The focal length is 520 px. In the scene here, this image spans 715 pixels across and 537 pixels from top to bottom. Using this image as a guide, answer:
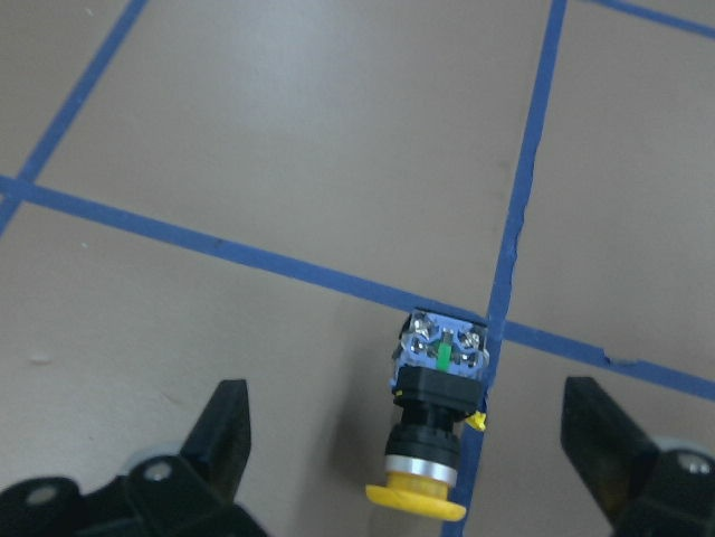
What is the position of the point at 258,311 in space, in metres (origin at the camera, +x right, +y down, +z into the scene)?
(-0.050, 0.021, 0.243)

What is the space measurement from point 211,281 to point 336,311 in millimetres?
61

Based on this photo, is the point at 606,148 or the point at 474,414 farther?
the point at 606,148

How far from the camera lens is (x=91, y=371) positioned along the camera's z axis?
227mm

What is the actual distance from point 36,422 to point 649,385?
274mm

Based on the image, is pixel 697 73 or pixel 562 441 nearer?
pixel 562 441

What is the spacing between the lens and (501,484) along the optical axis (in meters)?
0.225

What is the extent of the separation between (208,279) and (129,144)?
0.086 metres

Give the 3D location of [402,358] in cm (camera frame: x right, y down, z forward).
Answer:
(1.5, 3.8, 21.7)

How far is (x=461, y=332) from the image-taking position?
0.220 metres

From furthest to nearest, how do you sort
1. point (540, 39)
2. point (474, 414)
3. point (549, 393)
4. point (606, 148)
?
point (540, 39) → point (606, 148) → point (549, 393) → point (474, 414)

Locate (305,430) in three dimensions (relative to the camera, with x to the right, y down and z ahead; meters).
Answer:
(-0.026, 0.071, 0.226)

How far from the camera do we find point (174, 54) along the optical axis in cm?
29.2

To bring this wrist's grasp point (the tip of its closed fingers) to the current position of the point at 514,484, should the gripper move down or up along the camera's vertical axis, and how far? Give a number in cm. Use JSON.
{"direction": "down", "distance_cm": 5.6}

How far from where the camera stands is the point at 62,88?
0.277 m

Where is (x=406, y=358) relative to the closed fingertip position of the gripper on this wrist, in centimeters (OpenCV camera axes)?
(0.5, -0.1, 5.7)

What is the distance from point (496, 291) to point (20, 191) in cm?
23.8

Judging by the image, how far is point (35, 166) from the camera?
0.851ft

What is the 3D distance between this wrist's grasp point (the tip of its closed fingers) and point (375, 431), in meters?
0.078

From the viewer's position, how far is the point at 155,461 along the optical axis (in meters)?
0.104

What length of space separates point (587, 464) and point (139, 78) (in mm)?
280

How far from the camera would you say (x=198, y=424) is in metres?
0.120

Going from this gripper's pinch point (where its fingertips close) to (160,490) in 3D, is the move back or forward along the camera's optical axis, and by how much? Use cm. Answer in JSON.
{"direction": "back", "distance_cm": 6.5}

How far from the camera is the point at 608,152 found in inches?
11.53

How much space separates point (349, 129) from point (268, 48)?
0.070 meters

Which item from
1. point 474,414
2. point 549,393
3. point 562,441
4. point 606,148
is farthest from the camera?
point 606,148

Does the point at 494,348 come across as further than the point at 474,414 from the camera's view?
Yes
